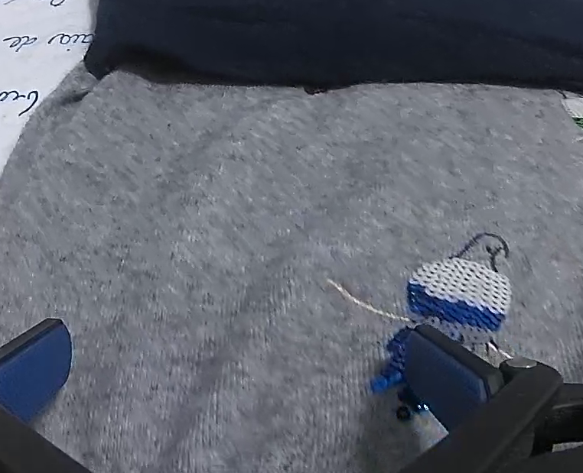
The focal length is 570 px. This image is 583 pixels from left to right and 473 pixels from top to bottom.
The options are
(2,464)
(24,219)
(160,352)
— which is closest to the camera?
(2,464)

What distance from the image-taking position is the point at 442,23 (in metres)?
0.29

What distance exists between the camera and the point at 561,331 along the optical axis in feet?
0.56

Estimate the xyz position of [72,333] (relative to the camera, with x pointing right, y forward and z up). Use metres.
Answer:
(-0.068, 0.167, -0.031)

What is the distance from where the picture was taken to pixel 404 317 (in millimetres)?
178

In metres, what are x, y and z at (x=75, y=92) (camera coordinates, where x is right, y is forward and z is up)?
(-0.104, 0.253, 0.069)

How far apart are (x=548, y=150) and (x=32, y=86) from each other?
10.21 inches

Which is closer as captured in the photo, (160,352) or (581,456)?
(581,456)

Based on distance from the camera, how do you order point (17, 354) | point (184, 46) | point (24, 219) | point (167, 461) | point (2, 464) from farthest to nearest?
point (184, 46) > point (24, 219) > point (167, 461) > point (17, 354) > point (2, 464)

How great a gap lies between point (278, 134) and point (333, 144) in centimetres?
2.3

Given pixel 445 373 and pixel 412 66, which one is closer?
pixel 445 373

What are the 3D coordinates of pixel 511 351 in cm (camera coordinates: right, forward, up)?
(7.0, 16.9, -3.7)

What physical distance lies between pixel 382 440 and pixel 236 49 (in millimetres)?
208

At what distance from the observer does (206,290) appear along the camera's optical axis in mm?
177

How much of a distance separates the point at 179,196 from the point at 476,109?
15.0 cm

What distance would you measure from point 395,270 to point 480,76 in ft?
0.49

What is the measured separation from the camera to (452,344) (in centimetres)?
12.9

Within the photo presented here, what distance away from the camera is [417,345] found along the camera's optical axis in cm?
13.7

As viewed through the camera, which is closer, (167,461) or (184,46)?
(167,461)

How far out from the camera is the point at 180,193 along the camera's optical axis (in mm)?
207

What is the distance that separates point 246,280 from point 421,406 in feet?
0.22

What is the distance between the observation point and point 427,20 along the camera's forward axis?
0.958ft

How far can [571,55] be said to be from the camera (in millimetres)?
287
